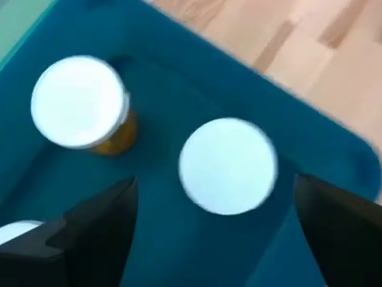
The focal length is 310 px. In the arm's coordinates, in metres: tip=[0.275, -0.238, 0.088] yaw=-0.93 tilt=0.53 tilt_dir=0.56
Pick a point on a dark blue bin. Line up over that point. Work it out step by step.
Dark blue bin: at (163, 85)
Where the gripper would land: (203, 188)
Gap right in the picture: about -0.022 m
Gap up in the picture: about 0.075 m
Picture right, in the arm's axes = (cos(yaw), sin(yaw)) = (cos(-0.93), sin(-0.93)) = (0.598, -0.802)
Picture up, in the arm's axes = (-sin(yaw), cos(yaw)) = (0.802, 0.598)
Move = gap right * picture right + gap up * picture up = -0.022 * (0.598, -0.802) + 0.075 * (0.802, 0.598) = (0.047, 0.062) m
Goal = tip + move = (0.275, -0.238) + (0.047, 0.062) = (0.322, -0.176) m
Distance to move = sqrt(0.047^2 + 0.062^2) = 0.078 m
Lined up to begin with (within 0.02 m)? 0.078 >= 0.02, so no
